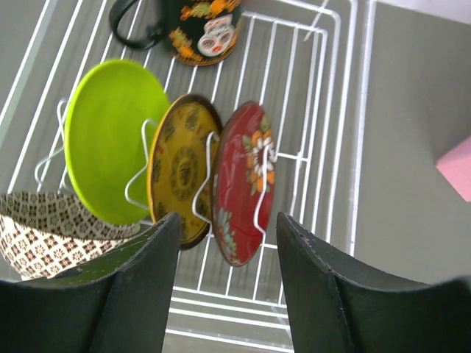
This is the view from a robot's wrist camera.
If this photo were rotated 90 degrees counterclockwise, would the lime green plate at column 110, row 140 end up nearer the bottom or top?
a. top
b. bottom
Answer: b
In an unaltered print of this photo, which half, left or right, should you tell a friend to check for the part of the lime green plate at column 110, row 140?
a. left
b. right
Answer: a
